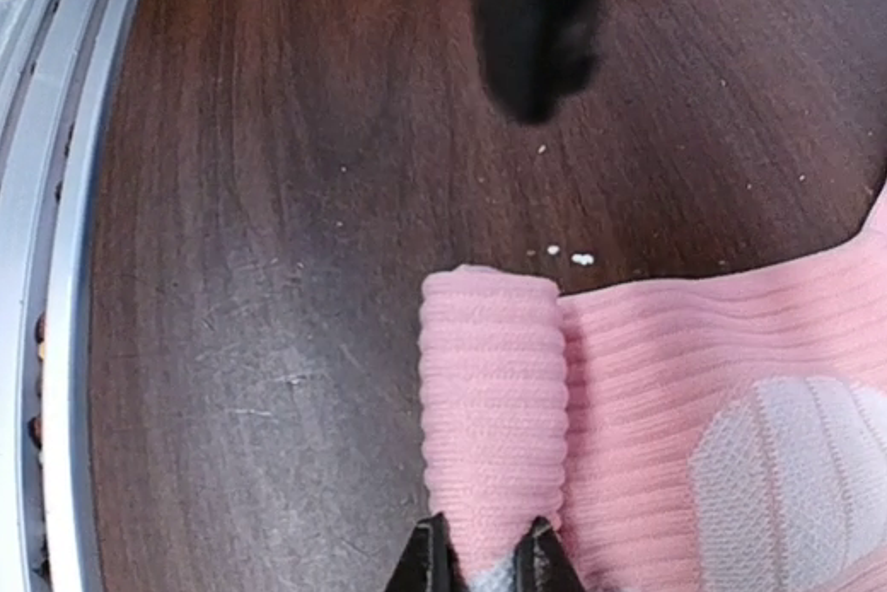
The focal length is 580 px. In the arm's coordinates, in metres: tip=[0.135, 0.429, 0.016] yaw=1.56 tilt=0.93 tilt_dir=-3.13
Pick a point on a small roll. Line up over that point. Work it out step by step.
Small roll: pixel (493, 400)
Going straight down, the gripper lands at: (485, 543)
Gap right in the image ≈ 0.002 m
Gap up in the image ≈ 0.023 m
Image right, in the arm's axes = (cos(yaw), sin(yaw)) = (cos(1.56), sin(1.56)) = (0.011, 1.000)
Image up, in the arm's axes = (-sin(yaw), cos(yaw)) = (-1.000, 0.011)
Move = gap right × image right + gap up × image up = 0.002 × (0.011, 1.000) + 0.023 × (-1.000, 0.011) = (-0.023, 0.002) m
Target = tip + move = (0.135, 0.429) + (-0.023, 0.002) = (0.112, 0.431) m
Distance to move = √((-0.023)² + 0.002²) = 0.023 m
Lined up already (within 0.02 m)? 0.023 ≥ 0.02, so no
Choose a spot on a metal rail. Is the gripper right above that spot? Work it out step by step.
Metal rail: pixel (7, 340)
Going straight down, the gripper lands at: (485, 543)
Gap right in the image ≈ -0.132 m
Gap up in the image ≈ 0.038 m
Image right, in the arm's axes = (cos(yaw), sin(yaw)) = (cos(1.56), sin(1.56)) = (0.011, 1.000)
Image up, in the arm's axes = (-sin(yaw), cos(yaw)) = (-1.000, 0.011)
Move = gap right × image right + gap up × image up = -0.132 × (0.011, 1.000) + 0.038 × (-1.000, 0.011) = (-0.039, -0.132) m
Target = tip + move = (0.135, 0.429) + (-0.039, -0.132) = (0.096, 0.297) m
Distance to move = √((-0.039)² + (-0.132)²) = 0.138 m
Lined up (within 0.02 m)? 0.138 ≥ 0.02, so no
